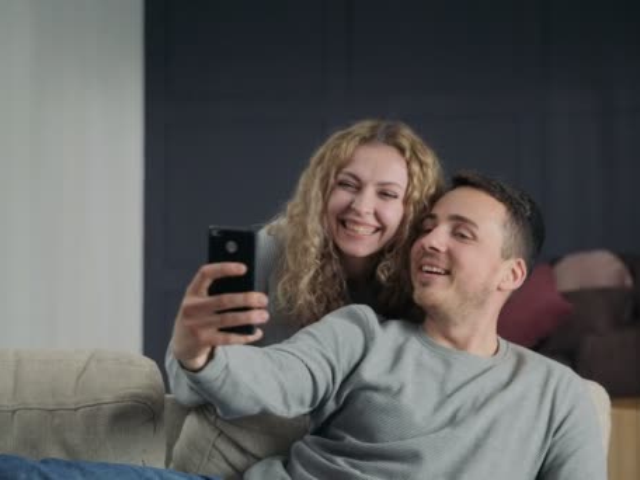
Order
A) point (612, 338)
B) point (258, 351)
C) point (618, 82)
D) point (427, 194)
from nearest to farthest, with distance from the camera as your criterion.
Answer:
1. point (258, 351)
2. point (427, 194)
3. point (612, 338)
4. point (618, 82)

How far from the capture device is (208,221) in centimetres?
640

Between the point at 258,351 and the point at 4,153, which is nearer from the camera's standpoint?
the point at 258,351

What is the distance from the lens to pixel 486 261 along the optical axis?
79.4 inches

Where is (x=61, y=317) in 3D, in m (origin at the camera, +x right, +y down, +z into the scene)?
(-1.09, 0.33, 5.00)

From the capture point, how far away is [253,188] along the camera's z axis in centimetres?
638

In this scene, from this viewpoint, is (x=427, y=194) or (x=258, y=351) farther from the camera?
(x=427, y=194)

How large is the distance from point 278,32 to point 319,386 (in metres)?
4.69

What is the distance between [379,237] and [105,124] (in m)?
3.34

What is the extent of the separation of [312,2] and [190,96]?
0.84 m

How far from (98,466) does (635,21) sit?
477cm

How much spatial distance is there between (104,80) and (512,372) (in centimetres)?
384

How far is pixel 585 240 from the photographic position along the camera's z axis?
5896mm

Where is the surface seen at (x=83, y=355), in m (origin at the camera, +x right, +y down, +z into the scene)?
(-0.40, 0.20, 2.01)

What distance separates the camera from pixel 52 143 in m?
4.90

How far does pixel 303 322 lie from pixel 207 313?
744 mm

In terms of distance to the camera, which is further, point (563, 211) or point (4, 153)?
point (563, 211)

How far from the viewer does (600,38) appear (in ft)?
19.4

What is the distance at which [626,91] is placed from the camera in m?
5.86

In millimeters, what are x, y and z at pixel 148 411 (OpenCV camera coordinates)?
(-285, 285, 1956)

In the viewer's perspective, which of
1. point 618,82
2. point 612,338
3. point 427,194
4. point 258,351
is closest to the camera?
point 258,351

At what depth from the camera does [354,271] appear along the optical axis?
2.45m

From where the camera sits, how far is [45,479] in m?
1.66
